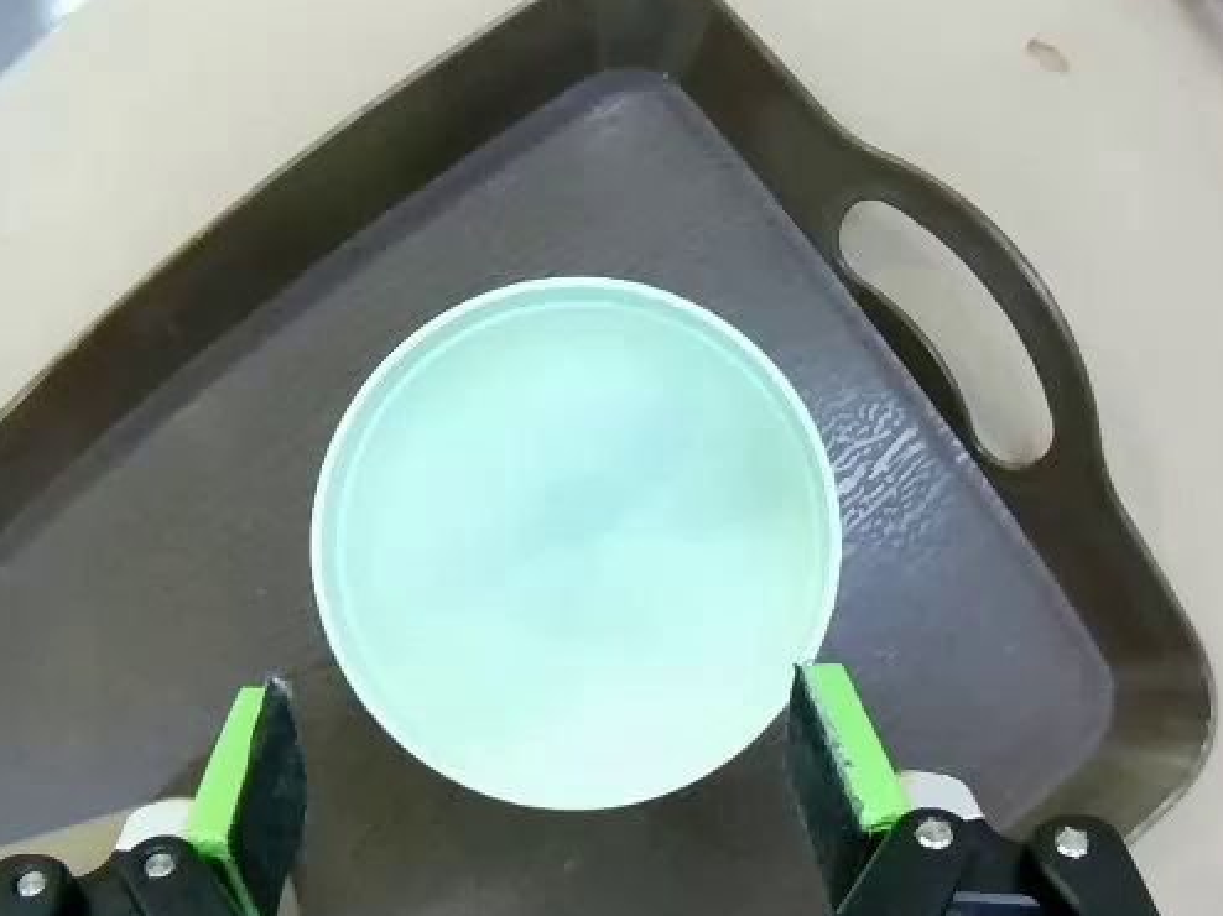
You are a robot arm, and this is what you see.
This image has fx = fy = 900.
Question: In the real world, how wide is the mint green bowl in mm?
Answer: 113 mm

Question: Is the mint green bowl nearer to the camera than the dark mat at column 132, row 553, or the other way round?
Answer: the mint green bowl

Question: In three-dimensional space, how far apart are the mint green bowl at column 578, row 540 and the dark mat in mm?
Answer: 151 mm

